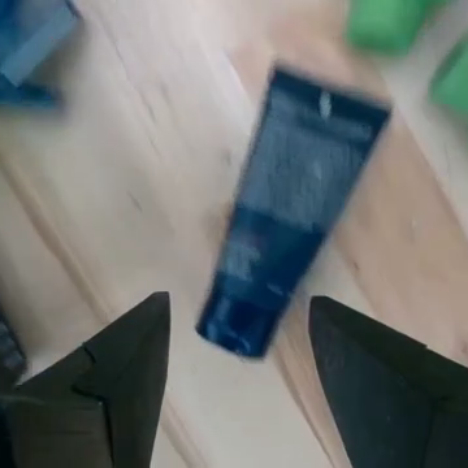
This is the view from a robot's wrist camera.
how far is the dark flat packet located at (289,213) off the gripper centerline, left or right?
Maybe 20 millimetres to the right.
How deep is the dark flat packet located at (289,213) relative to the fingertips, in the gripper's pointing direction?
44 millimetres in the pointing direction.
